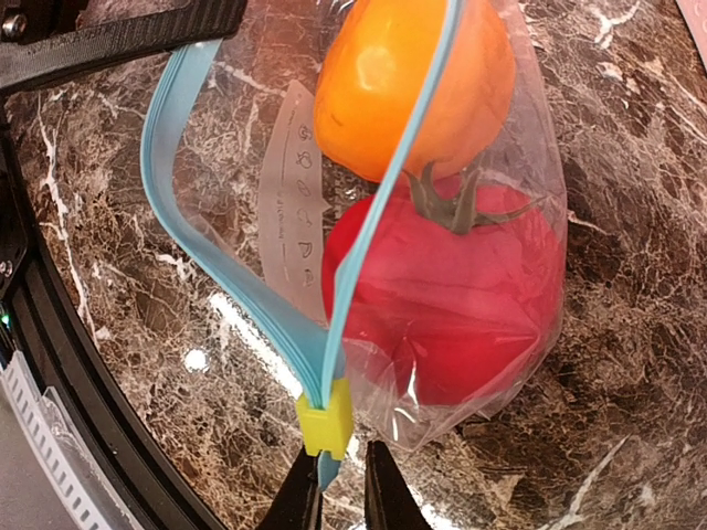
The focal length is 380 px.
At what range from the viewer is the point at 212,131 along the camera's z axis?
20.3 centimetres

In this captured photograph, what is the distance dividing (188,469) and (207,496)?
18 mm

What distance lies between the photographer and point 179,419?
18.0 centimetres

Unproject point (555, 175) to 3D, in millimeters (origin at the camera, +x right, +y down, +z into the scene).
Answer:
(99, -43, 155)

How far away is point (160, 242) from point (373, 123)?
6.05 inches

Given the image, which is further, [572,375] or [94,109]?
[94,109]

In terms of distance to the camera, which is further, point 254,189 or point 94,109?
point 94,109

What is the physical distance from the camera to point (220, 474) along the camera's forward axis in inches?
6.70

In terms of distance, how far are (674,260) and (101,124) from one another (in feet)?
1.23

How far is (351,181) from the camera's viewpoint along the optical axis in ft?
0.58

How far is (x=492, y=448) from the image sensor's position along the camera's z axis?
144mm

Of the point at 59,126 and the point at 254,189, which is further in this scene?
the point at 59,126

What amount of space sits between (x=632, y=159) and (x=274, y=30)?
221 millimetres

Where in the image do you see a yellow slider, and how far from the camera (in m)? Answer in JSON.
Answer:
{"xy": [325, 424], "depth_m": 0.074}

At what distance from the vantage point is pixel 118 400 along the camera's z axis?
0.19m

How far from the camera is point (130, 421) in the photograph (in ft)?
0.61

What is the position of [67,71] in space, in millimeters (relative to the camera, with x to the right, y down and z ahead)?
(-72, -51, 72)

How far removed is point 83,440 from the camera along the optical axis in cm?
19.2
